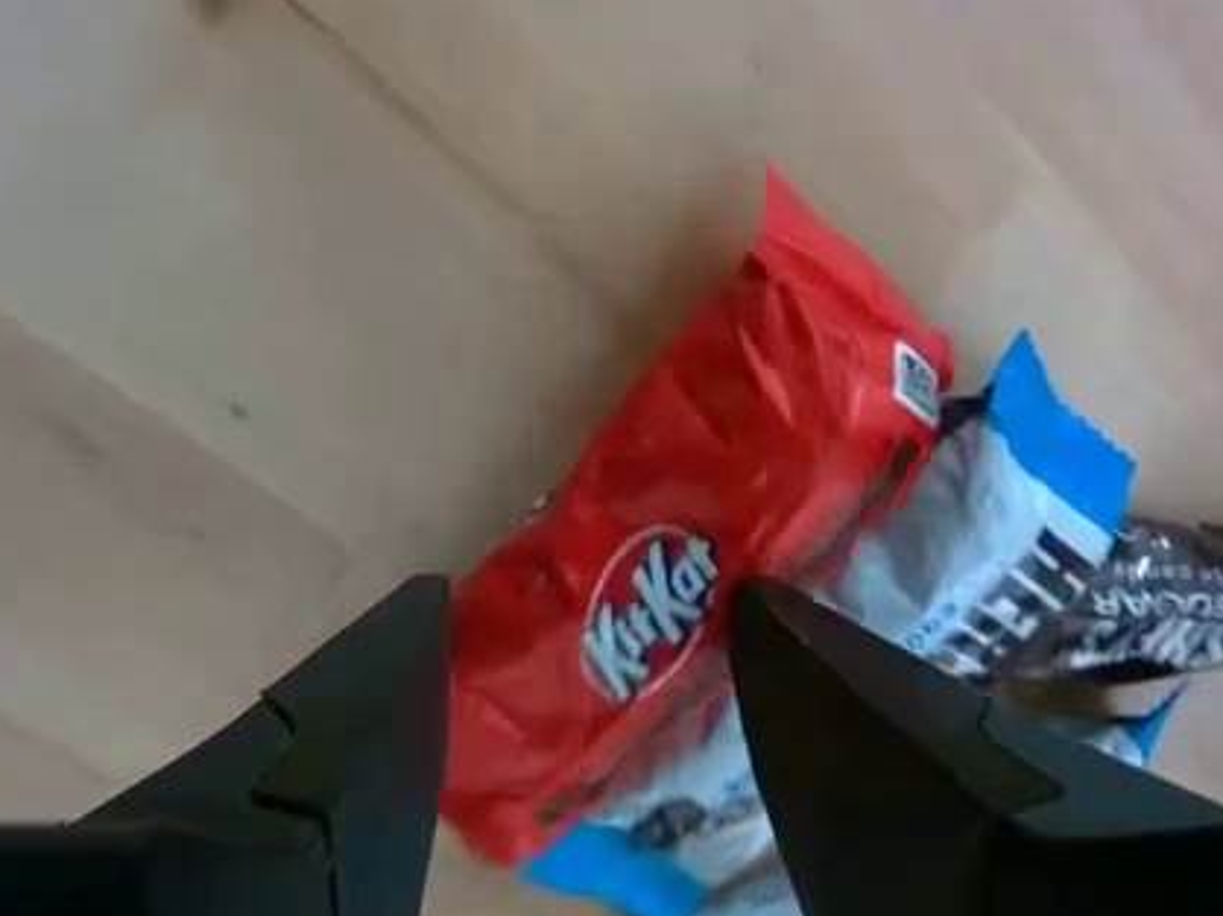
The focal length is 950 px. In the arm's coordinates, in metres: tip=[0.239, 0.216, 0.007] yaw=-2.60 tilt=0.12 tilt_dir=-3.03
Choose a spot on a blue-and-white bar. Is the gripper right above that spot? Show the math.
Blue-and-white bar: at (996, 545)
Where the gripper would land: (620, 630)
Gap right in the picture ≈ 0.041 m
Gap up in the picture ≈ 0.010 m
Picture right, in the arm's axes = (cos(yaw), sin(yaw)) = (cos(-2.60), sin(-2.60)) = (-0.857, -0.516)
Picture up, in the arm's axes = (-sin(yaw), cos(yaw)) = (0.516, -0.857)
Move = gap right × picture right + gap up × picture up = 0.041 × (-0.857, -0.516) + 0.010 × (0.516, -0.857) = (-0.030, -0.030) m
Target = tip + move = (0.239, 0.216) + (-0.030, -0.030) = (0.209, 0.186) m
Distance to move = √((-0.030)² + (-0.030)²) = 0.042 m
Lined up (within 0.02 m)? 0.042 ≥ 0.02, so no
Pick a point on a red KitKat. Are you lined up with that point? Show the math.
Red KitKat: at (686, 580)
Where the gripper would land: (620, 630)
Gap right in the picture ≈ 0.007 m
Gap up in the picture ≈ 0.008 m
Picture right, in the arm's axes = (cos(yaw), sin(yaw)) = (cos(-2.60), sin(-2.60)) = (-0.857, -0.516)
Picture up, in the arm's axes = (-sin(yaw), cos(yaw)) = (0.516, -0.857)
Move = gap right × picture right + gap up × picture up = 0.007 × (-0.857, -0.516) + 0.008 × (0.516, -0.857) = (-0.002, -0.010) m
Target = tip + move = (0.239, 0.216) + (-0.002, -0.010) = (0.237, 0.206) m
Distance to move = √((-0.002)² + (-0.010)²) = 0.010 m
Lined up (within 0.02 m)? 0.010 < 0.02, so yes
